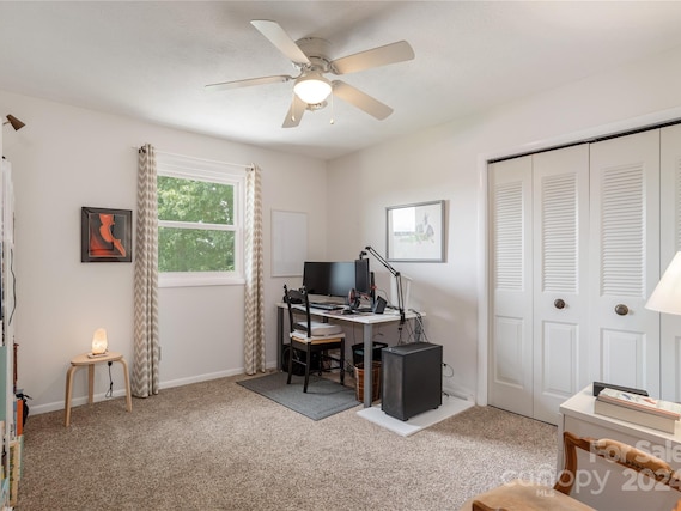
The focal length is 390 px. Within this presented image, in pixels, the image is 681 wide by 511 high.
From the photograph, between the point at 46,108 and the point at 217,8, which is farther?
the point at 46,108

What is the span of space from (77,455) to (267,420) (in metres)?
1.21

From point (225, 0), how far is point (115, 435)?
2.77m

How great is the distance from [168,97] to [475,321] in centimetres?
304

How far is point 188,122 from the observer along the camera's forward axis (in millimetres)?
3488

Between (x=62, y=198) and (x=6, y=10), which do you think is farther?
(x=62, y=198)

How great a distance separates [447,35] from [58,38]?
2164 mm

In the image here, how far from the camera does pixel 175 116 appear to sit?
10.9 feet

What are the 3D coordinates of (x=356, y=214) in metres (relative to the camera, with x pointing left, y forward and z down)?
(-0.18, 4.49, -0.47)

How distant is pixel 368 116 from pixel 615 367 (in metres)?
2.60

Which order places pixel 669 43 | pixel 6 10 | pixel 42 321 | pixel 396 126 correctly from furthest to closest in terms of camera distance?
pixel 396 126, pixel 42 321, pixel 669 43, pixel 6 10

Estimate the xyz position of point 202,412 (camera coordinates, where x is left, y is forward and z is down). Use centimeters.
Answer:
(110, 308, 125)

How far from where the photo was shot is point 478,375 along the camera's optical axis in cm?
333

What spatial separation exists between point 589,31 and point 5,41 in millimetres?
3242

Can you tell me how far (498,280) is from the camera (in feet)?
10.7

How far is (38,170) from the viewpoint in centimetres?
298

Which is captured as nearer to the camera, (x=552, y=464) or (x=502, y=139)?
(x=552, y=464)

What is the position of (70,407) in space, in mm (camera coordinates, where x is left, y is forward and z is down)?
(1985, 2817, 1115)

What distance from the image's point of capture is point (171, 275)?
377 centimetres

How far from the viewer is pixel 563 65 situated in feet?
8.28

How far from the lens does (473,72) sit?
2.60 meters

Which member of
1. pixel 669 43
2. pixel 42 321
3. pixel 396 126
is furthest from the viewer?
pixel 396 126

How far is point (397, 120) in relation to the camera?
3.49 metres
